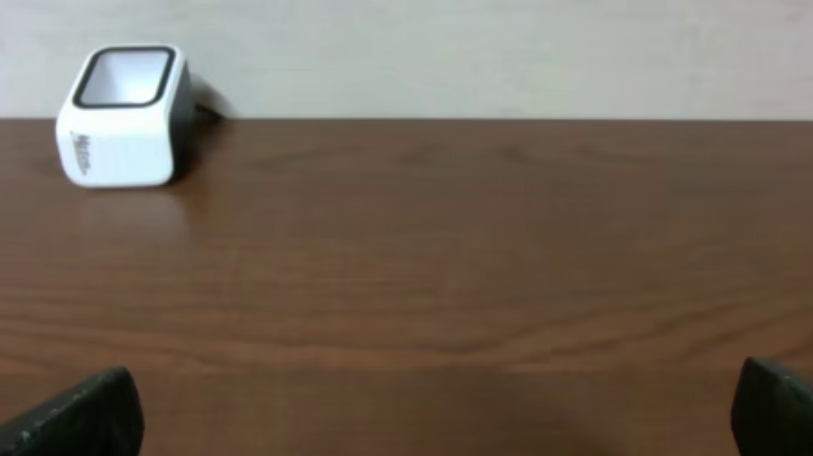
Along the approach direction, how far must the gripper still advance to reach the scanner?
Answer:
36.8 cm
